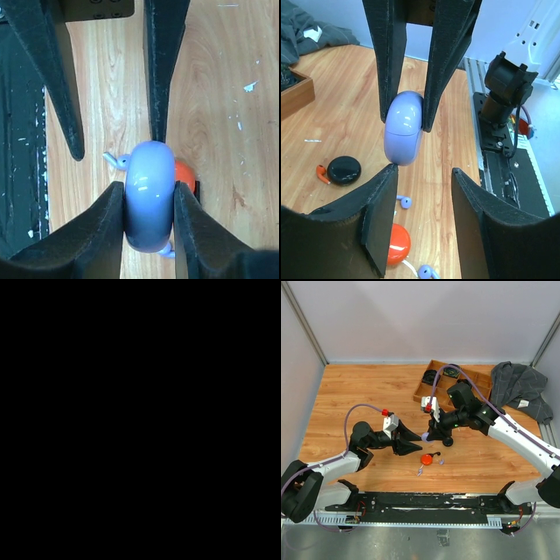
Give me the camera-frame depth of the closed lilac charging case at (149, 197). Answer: 128 millimeters
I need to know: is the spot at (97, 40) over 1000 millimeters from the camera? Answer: No
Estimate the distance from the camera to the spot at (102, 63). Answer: 385 millimeters
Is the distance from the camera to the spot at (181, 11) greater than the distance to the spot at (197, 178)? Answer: No
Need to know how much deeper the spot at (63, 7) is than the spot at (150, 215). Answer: 48 millimeters
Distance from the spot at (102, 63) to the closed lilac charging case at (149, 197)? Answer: 282 millimeters
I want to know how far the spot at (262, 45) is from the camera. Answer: 352 millimeters
